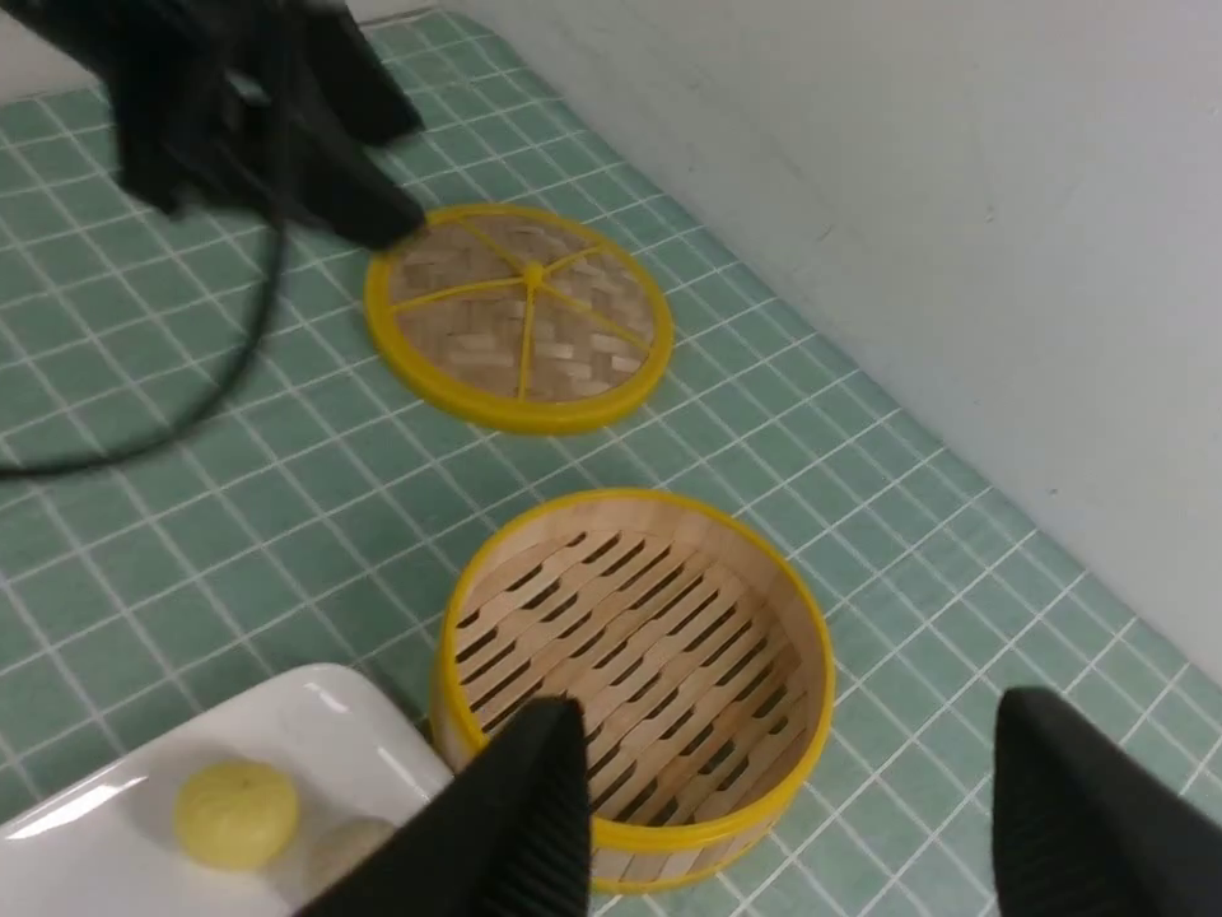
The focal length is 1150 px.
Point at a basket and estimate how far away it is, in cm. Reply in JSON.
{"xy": [632, 606], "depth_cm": 70.5}
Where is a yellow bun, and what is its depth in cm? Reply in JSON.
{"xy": [236, 800], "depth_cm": 54.6}
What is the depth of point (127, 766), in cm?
56.6
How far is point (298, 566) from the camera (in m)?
0.696
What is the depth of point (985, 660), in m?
0.804
